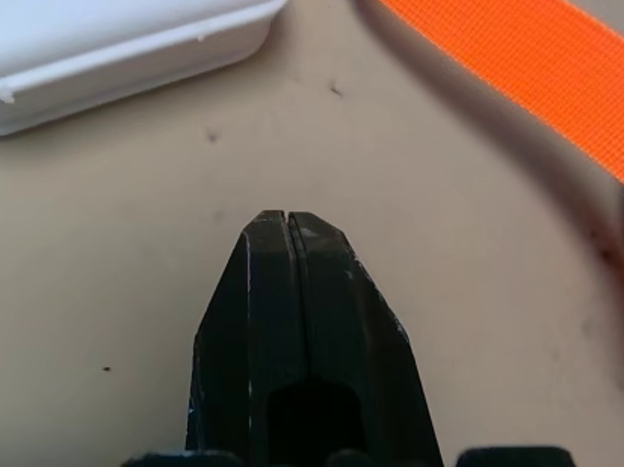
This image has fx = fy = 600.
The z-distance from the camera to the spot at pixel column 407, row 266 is 161 mm.
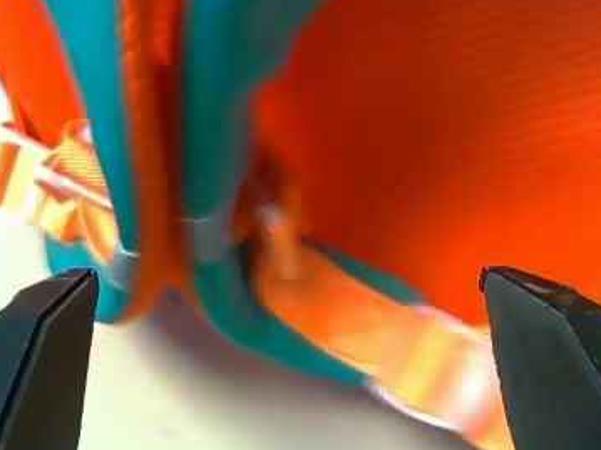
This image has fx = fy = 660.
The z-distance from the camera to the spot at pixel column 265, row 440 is 248 mm.
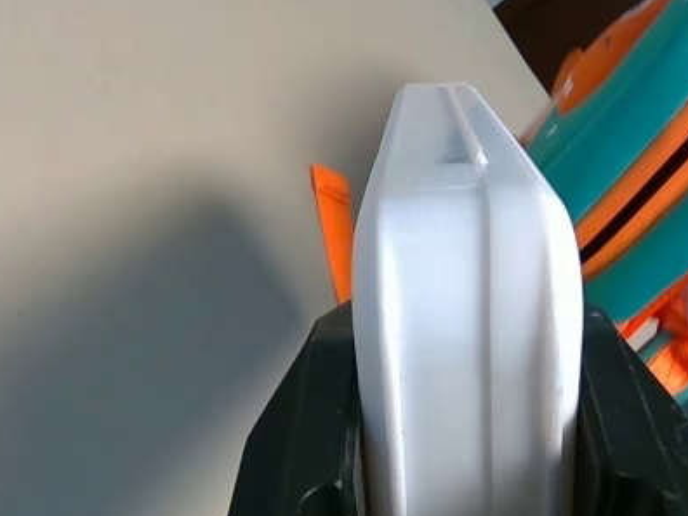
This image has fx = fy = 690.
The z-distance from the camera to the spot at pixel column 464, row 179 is 88 mm.
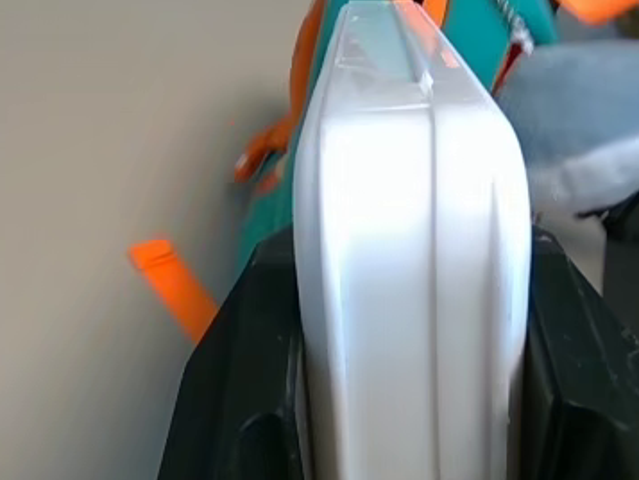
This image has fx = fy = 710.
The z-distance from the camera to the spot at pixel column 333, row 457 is 91 mm.
